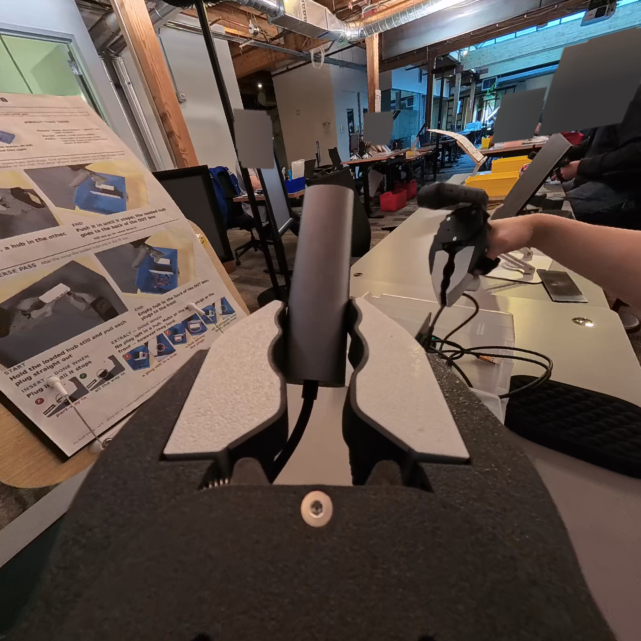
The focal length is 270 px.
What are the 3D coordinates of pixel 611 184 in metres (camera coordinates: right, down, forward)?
(1.531, -0.717, 1.414)

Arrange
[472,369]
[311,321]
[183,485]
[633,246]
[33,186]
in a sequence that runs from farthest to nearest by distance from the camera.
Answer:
[472,369] > [633,246] > [33,186] > [311,321] > [183,485]

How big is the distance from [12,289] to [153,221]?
0.577ft

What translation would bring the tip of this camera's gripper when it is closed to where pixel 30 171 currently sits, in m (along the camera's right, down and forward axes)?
(-0.345, -0.169, 0.177)

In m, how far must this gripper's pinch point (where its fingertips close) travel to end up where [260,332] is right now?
0.049

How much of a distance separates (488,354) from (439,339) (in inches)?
3.40

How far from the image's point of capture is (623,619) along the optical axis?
24.1cm

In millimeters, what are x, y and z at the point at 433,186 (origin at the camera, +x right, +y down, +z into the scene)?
(153, -181, 364)

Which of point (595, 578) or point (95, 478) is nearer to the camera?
point (95, 478)

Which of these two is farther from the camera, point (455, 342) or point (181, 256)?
point (455, 342)

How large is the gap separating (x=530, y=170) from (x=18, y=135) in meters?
1.091

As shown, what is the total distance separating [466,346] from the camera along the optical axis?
1.795 feet

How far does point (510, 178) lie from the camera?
1.577 meters

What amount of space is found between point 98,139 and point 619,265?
73.5 centimetres

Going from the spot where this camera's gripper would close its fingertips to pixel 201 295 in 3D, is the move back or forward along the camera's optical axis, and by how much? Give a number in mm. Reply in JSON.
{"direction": "forward", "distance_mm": 285}

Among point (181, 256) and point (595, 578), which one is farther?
point (181, 256)

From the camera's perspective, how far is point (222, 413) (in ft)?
0.233

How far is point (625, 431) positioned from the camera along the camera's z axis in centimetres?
35.8

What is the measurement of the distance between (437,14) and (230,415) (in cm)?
692.6

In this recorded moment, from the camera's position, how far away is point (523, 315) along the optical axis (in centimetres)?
62.9

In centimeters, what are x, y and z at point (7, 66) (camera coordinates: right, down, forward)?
(-347.6, -281.6, 298.6)

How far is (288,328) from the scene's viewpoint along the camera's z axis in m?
0.122

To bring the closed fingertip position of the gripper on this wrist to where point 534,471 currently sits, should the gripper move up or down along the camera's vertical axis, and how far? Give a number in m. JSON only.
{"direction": "down", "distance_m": 0.042}

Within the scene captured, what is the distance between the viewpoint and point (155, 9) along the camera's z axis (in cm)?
268.0

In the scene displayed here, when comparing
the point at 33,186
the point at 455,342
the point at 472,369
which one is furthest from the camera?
the point at 455,342

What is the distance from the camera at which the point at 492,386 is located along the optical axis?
1.554 feet

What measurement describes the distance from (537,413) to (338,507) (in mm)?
484
